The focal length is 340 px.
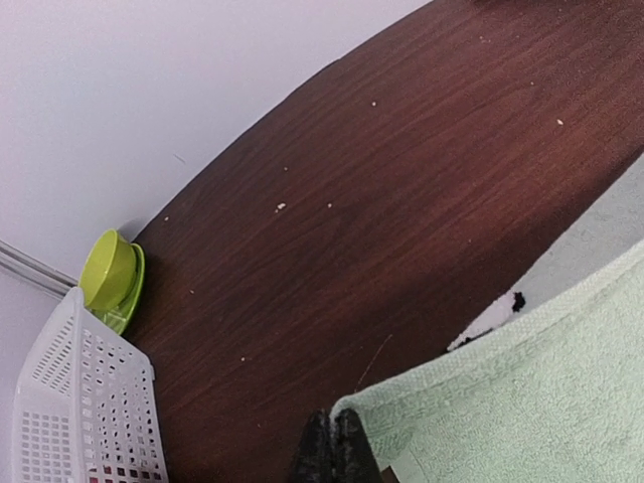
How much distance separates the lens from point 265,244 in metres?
0.30

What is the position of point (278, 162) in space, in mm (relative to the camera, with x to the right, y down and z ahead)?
(-56, -95, 348)

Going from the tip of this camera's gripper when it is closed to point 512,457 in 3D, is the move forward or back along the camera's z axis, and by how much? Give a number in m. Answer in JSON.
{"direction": "forward", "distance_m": 0.032}

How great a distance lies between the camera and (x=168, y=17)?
28.7 cm

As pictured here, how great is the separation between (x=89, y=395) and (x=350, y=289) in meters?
0.22

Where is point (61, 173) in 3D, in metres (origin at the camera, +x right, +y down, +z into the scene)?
(-0.364, -0.106, 0.350)

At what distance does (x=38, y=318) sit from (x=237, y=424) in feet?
1.39

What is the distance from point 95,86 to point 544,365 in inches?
19.14

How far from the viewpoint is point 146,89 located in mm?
334

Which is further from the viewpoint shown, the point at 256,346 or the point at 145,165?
the point at 145,165

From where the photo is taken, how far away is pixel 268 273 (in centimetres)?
28.2

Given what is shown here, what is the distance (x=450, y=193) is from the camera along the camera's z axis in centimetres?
22.9

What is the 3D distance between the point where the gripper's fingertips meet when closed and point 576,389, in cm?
12.0

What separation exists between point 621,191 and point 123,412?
1.315 ft

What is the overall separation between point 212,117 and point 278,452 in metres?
0.39

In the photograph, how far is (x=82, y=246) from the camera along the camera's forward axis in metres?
0.44

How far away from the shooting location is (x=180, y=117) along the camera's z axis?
1.243ft

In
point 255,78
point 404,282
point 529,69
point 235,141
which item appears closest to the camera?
point 404,282

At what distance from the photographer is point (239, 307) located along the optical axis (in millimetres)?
282

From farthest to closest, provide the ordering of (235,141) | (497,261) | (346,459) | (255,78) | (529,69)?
(235,141), (255,78), (529,69), (497,261), (346,459)

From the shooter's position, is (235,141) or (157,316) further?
(235,141)

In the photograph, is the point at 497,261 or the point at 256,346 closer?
the point at 497,261

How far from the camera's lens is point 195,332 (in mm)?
297

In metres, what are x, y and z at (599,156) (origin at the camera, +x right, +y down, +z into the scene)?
(0.187, -0.066, 0.179)

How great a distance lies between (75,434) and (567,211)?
0.35 m

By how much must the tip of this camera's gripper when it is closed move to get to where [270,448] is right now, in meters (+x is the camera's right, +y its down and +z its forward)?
(-0.044, 0.085, 0.114)

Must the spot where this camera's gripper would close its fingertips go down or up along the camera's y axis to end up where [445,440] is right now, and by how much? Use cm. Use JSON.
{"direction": "down", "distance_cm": 3.9}
